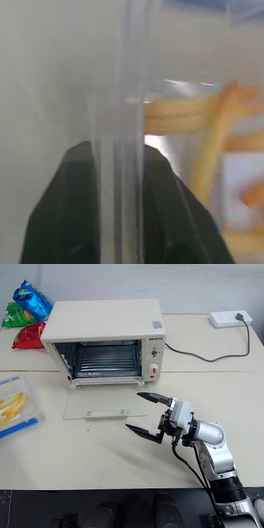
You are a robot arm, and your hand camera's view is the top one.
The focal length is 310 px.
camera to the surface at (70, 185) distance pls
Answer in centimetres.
6.9 cm or so.
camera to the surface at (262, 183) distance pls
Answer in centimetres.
14.3 cm or so.
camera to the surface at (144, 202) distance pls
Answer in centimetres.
7.4 cm or so.
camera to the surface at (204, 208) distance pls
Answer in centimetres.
7.3 cm or so.
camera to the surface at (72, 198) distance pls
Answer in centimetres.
6.6 cm or so.
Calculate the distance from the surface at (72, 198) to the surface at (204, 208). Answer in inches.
Roughly 1.2 in.
